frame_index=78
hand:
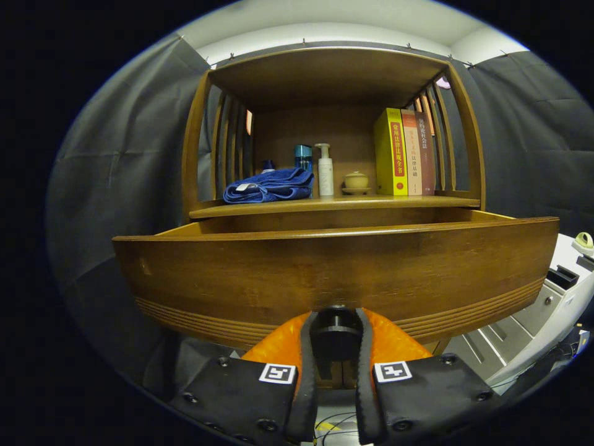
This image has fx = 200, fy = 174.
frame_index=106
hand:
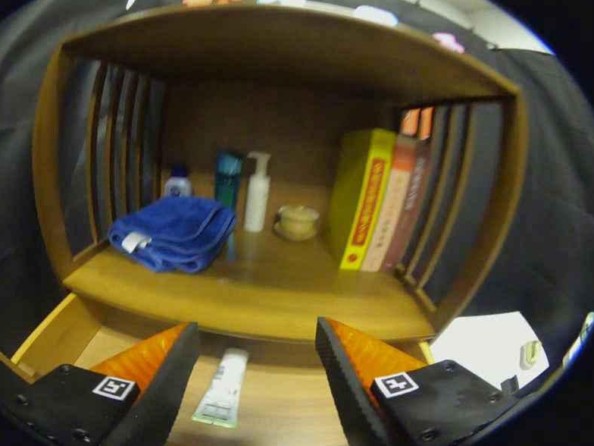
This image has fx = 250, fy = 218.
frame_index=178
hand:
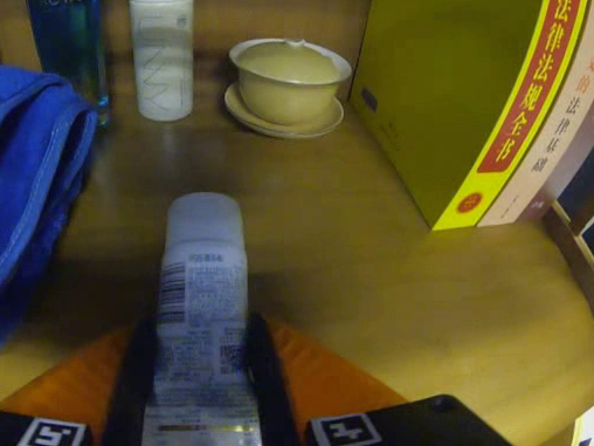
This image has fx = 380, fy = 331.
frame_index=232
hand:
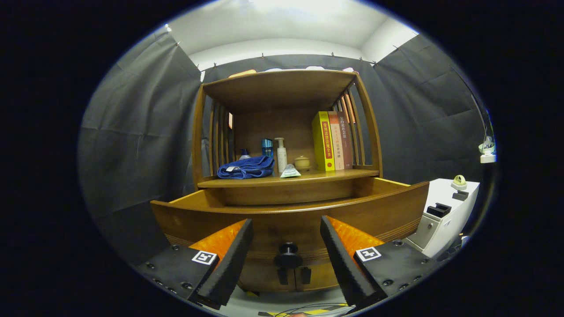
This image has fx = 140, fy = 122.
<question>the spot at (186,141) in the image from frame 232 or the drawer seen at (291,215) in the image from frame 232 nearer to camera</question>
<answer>The drawer seen at (291,215) in the image from frame 232</answer>
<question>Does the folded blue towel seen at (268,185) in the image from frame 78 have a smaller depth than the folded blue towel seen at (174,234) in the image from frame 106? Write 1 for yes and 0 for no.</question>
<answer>0</answer>
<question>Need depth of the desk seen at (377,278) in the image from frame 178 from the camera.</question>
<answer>212 millimeters</answer>
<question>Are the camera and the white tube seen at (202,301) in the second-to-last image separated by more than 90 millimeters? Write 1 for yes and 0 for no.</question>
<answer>1</answer>
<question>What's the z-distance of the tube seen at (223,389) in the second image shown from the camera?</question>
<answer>253 millimeters</answer>
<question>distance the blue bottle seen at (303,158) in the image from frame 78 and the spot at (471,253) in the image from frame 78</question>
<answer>585 millimeters</answer>
